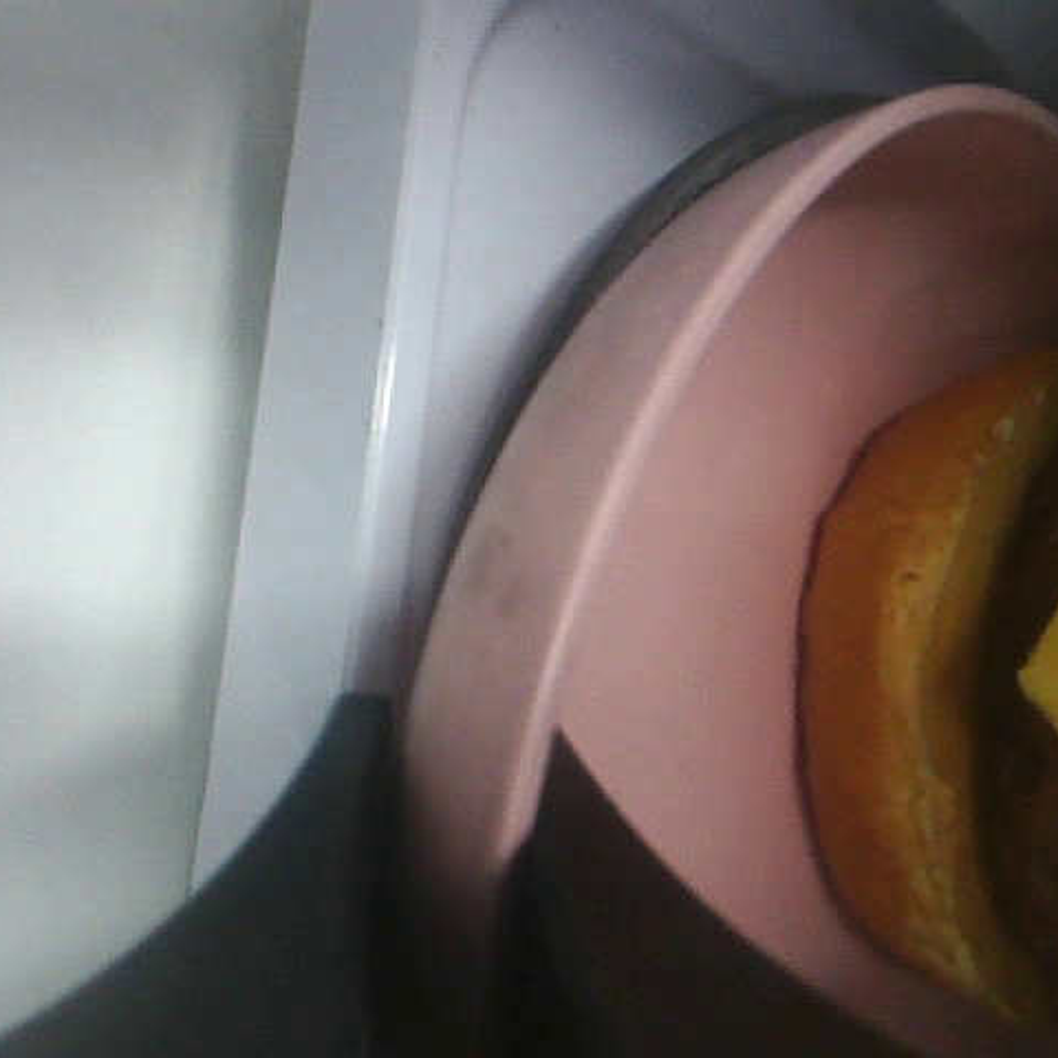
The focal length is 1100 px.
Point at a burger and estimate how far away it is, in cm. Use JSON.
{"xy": [968, 616], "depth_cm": 16.3}
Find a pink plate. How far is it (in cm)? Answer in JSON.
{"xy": [940, 232], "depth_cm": 16.7}
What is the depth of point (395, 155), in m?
0.129
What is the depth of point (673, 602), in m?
0.158
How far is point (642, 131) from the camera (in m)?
0.157
